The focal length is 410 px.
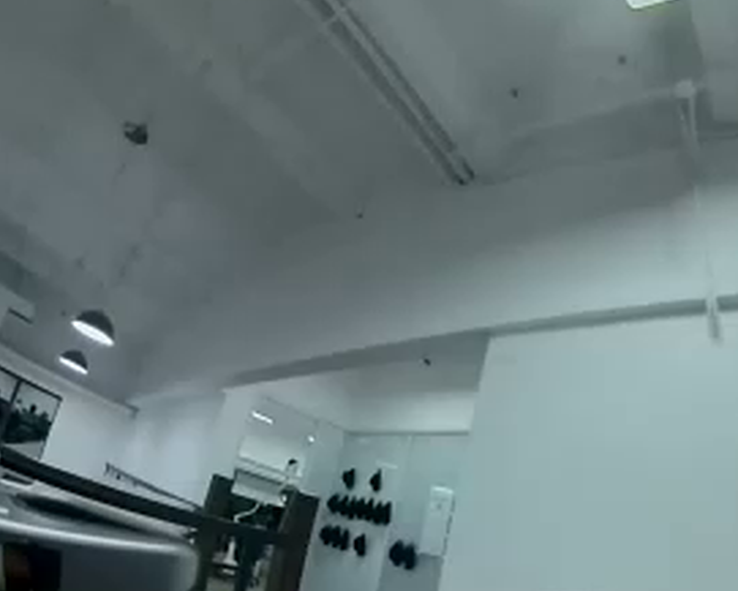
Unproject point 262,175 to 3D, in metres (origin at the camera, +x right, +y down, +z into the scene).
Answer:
(-0.940, -1.027, 3.888)

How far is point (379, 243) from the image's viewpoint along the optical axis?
123.98 inches

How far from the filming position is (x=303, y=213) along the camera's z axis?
13.590 ft

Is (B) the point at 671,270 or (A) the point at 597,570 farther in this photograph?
(B) the point at 671,270

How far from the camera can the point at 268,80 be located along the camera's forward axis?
3.085 meters

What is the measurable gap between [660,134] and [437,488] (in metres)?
3.476

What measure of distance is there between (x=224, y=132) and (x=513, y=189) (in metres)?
2.452

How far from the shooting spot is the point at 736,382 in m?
0.931

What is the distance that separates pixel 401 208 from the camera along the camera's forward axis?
3268 mm

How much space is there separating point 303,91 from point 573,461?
2949 millimetres

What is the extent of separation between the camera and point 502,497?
1.352 metres

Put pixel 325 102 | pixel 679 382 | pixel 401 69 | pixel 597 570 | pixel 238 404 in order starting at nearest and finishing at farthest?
pixel 597 570 < pixel 679 382 < pixel 401 69 < pixel 325 102 < pixel 238 404

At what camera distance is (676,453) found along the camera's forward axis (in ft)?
3.154

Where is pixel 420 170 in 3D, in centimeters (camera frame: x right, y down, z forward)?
(34.8, -94.8, 321.4)

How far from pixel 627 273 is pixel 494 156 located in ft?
4.938

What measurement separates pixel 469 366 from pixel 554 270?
2.593 m

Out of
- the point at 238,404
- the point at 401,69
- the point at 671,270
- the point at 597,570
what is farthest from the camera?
the point at 238,404

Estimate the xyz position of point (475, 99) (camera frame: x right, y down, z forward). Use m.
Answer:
(0.562, -1.225, 2.492)

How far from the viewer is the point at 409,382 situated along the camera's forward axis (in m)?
4.765

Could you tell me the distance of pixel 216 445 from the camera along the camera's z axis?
433.7 cm

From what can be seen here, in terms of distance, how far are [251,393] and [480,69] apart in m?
3.837

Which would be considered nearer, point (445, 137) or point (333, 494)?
point (445, 137)

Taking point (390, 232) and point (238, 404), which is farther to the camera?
point (238, 404)
